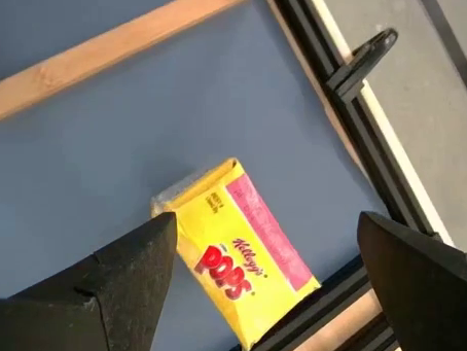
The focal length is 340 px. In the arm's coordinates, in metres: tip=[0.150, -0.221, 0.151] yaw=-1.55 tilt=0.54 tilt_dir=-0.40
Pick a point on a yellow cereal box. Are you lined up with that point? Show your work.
Yellow cereal box: pixel (238, 252)
Where the gripper would land: (251, 224)
Gap right in the picture ≈ -0.005 m
Gap up in the picture ≈ -0.011 m
Picture right, in the arm's axes = (cos(yaw), sin(yaw)) = (cos(-1.55), sin(-1.55)) = (0.021, -1.000)
Picture up, in the arm's axes = (-sin(yaw), cos(yaw)) = (1.000, 0.021)
Move = gap right · picture right + gap up · picture up = -0.005 · (0.021, -1.000) + (-0.011) · (1.000, 0.021) = (-0.011, 0.005) m
Goal = tip + move = (0.150, -0.221) + (-0.011, 0.005) = (0.139, -0.216) m
Length of the move = √((-0.011)² + 0.005²) = 0.012 m
Lined up (within 0.02 m)? 0.012 < 0.02, so yes
